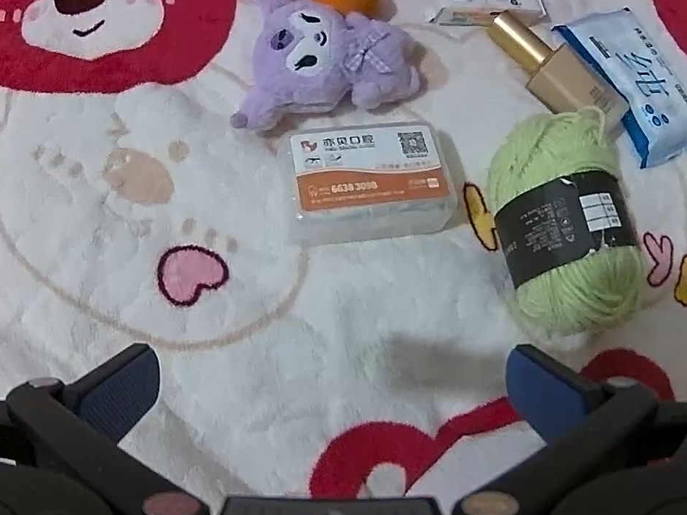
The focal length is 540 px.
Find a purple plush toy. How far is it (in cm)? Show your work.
Position in the image: (315, 54)
Edges: (253, 53), (420, 82)
Span in the image = sqrt((420 - 253)^2 + (82 - 53)^2) = 169 px
Physical span ≈ 10.5 cm
Distance = focal length * physical span / span in the image = 540 * 10.5 / 169 = 33.6 cm
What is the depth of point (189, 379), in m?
0.271
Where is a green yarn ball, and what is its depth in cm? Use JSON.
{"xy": [589, 294], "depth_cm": 24.1}
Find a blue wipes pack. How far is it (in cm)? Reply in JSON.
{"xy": [662, 120], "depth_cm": 32.6}
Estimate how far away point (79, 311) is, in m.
0.276
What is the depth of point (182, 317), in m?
0.282
